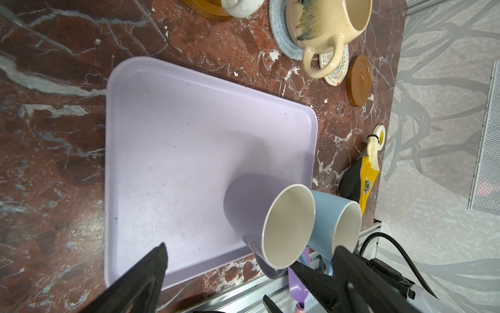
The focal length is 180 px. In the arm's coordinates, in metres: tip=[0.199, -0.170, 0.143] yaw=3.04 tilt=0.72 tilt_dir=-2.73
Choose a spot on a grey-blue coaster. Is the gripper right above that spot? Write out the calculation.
Grey-blue coaster: pixel (289, 48)
Where the gripper would land: (175, 191)
Gap right in the image ≈ 0.177 m
Gap up in the image ≈ 0.182 m
Image right, in the arm's axes = (cos(yaw), sin(yaw)) = (cos(3.04), sin(3.04)) = (-0.995, 0.101)
Image up, in the arm's axes = (-sin(yaw), cos(yaw)) = (-0.101, -0.995)
Move = gap right * image right + gap up * image up = 0.177 * (-0.995, 0.101) + 0.182 * (-0.101, -0.995) = (-0.194, -0.163) m
New position = tip + move = (0.199, -0.170) + (-0.194, -0.163) = (0.005, -0.333) m
Distance to move = sqrt((-0.194)^2 + (-0.163)^2) = 0.253 m
Lined up (within 0.02 m)? 0.253 >= 0.02, so no
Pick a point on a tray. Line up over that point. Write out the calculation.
Tray: pixel (195, 129)
Where the gripper would land: (175, 191)
Gap right in the image ≈ 0.026 m
Gap up in the image ≈ 0.064 m
Image right, in the arm's axes = (cos(yaw), sin(yaw)) = (cos(3.04), sin(3.04)) = (-0.995, 0.101)
Image up, in the arm's axes = (-sin(yaw), cos(yaw)) = (-0.101, -0.995)
Move = gap right * image right + gap up * image up = 0.026 * (-0.995, 0.101) + 0.064 * (-0.101, -0.995) = (-0.032, -0.061) m
New position = tip + move = (0.199, -0.170) + (-0.032, -0.061) = (0.167, -0.231) m
Distance to move = sqrt((-0.032)^2 + (-0.061)^2) = 0.069 m
Lined up before moving (within 0.02 m)? 0.069 >= 0.02, so no
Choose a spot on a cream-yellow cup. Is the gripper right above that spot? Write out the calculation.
Cream-yellow cup: pixel (325, 24)
Where the gripper would land: (175, 191)
Gap right in the image ≈ 0.161 m
Gap up in the image ≈ 0.181 m
Image right, in the arm's axes = (cos(yaw), sin(yaw)) = (cos(3.04), sin(3.04)) = (-0.995, 0.101)
Image up, in the arm's axes = (-sin(yaw), cos(yaw)) = (-0.101, -0.995)
Move = gap right * image right + gap up * image up = 0.161 * (-0.995, 0.101) + 0.181 * (-0.101, -0.995) = (-0.178, -0.164) m
New position = tip + move = (0.199, -0.170) + (-0.178, -0.164) = (0.021, -0.334) m
Distance to move = sqrt((-0.178)^2 + (-0.164)^2) = 0.242 m
Lined up (within 0.02 m)? 0.242 >= 0.02, so no
